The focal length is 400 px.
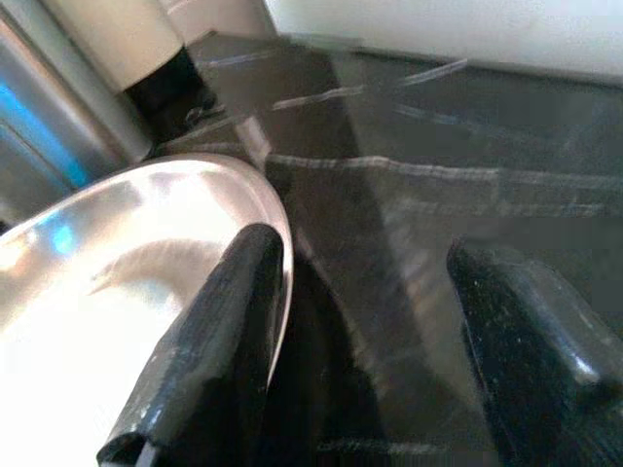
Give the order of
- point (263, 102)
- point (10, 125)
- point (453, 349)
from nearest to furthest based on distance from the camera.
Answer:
point (453, 349)
point (10, 125)
point (263, 102)

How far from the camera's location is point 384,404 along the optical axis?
109 millimetres

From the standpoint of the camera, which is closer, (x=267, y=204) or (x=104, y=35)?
(x=267, y=204)

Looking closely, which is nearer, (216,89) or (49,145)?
(49,145)

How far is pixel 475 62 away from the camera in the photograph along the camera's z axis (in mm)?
216

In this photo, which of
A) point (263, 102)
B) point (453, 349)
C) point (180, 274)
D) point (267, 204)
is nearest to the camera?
point (453, 349)

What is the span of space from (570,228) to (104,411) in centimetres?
17.2

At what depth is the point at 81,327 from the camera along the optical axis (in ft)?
0.577

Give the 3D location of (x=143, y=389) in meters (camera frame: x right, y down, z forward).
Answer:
(-0.025, 0.024, 0.056)

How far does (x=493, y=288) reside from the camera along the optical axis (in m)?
0.076

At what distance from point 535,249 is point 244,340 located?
4.11 inches

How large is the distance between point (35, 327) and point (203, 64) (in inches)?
12.53

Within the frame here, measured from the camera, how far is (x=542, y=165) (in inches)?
5.85

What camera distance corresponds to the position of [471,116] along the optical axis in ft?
0.606

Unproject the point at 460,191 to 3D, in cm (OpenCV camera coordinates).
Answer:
(5.9, -1.4, 15.5)

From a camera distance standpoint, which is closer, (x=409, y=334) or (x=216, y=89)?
(x=409, y=334)

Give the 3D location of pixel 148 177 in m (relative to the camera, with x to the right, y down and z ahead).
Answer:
(-0.083, -0.025, 0.195)

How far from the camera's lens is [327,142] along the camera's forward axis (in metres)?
0.217

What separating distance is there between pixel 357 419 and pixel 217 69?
1.203 ft

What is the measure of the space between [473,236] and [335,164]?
84 mm

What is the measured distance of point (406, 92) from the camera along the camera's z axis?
221mm

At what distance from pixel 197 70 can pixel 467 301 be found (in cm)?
39.6

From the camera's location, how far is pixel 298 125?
0.799ft
